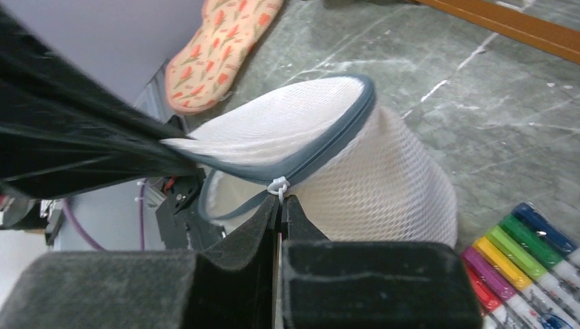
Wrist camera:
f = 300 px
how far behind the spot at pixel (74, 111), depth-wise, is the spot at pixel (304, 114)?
1.5 in
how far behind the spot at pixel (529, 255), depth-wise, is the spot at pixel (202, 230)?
8.8 in
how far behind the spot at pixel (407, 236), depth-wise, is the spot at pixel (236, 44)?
12.3 in
